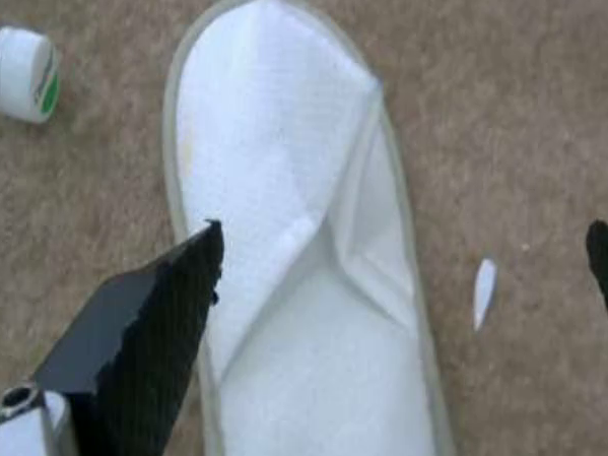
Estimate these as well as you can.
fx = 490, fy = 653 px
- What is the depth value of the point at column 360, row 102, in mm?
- 275 millimeters
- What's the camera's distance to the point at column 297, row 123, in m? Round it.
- 0.27 meters
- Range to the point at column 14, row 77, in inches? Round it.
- 10 inches
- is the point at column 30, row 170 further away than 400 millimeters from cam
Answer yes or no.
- No
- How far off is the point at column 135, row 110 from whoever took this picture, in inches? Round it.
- 11 inches
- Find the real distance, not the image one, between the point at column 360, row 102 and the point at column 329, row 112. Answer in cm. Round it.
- 2 centimeters
